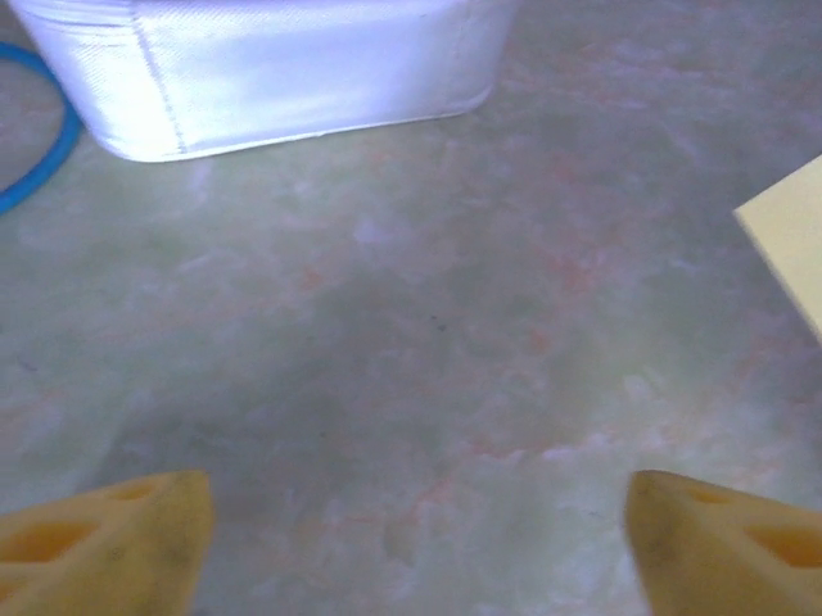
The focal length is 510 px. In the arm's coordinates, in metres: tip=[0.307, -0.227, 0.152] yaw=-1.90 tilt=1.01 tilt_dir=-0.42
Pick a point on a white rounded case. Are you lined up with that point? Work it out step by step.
White rounded case: pixel (284, 66)
Going straight down, the gripper lands at: (369, 525)
Gap right in the picture ≈ -0.058 m
Gap up in the picture ≈ 0.203 m
Picture right, in the arm's axes = (cos(yaw), sin(yaw)) = (cos(-1.90), sin(-1.90)) = (-0.323, -0.946)
Picture up, in the arm's axes = (-sin(yaw), cos(yaw)) = (0.946, -0.323)
Move = gap right * picture right + gap up * picture up = -0.058 * (-0.323, -0.946) + 0.203 * (0.946, -0.323) = (0.211, -0.011) m
Goal = tip + move = (0.307, -0.227) + (0.211, -0.011) = (0.518, -0.238) m
Distance to move = sqrt(0.211^2 + (-0.011)^2) = 0.211 m
Lined up (within 0.02 m)? 0.211 >= 0.02, so no
